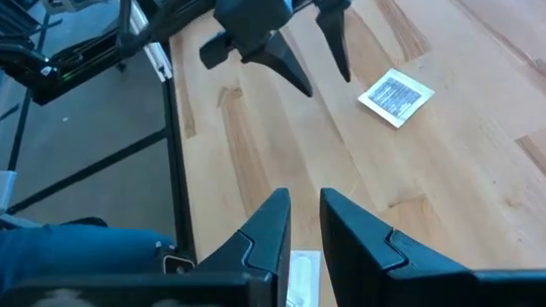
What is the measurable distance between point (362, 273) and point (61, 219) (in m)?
1.995

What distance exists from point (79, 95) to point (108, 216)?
1.057m

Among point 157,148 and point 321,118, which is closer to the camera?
point 321,118

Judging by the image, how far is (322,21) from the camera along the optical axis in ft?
0.882

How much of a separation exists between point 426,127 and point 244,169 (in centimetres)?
19.3

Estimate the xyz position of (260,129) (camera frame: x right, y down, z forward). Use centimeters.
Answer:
(-1.4, -2.9, 38.8)

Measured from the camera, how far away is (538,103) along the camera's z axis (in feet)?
0.924

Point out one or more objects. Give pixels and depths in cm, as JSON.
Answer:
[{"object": "white strip", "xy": [302, 280], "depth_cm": 29.0}]

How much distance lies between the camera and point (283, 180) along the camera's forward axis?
34.4 centimetres

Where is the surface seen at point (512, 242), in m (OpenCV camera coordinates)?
(0.181, 0.068, 0.244)

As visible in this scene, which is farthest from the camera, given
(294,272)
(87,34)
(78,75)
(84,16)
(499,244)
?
(84,16)

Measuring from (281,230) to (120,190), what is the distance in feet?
5.679

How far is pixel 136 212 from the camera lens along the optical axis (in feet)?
4.983

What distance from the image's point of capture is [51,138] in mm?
2095

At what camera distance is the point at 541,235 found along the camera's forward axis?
0.785 ft

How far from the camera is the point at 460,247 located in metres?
0.256

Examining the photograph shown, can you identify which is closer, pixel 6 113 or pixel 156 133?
pixel 156 133

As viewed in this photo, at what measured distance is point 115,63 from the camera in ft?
1.922
